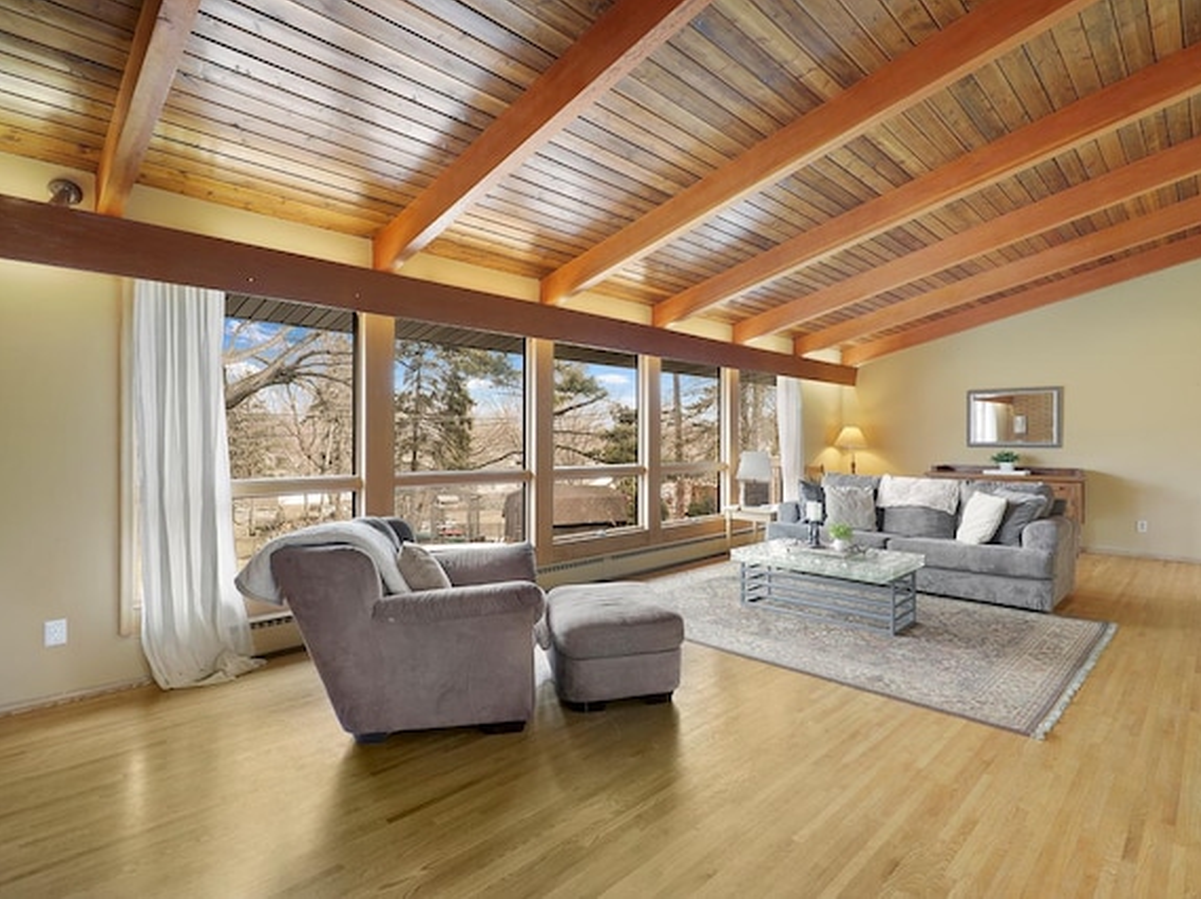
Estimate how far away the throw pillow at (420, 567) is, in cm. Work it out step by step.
Opposite edges: (406, 541), (433, 590)
True span ≈ 24.7 cm
Apparent span = √((433 − 406)² + (590 − 541)²) = 56 px
Focal length ≈ 650 px
Depth = focal length × true span / apparent span = 650 × 24.7 / 56 = 286.7 cm
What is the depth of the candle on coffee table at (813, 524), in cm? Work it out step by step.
Opposite edges: (814, 500), (814, 548)
True span ≈ 35.1 cm
Apparent span = 548 − 500 = 48 px
Depth = focal length × true span / apparent span = 650 × 35.1 / 48 = 475.3 cm
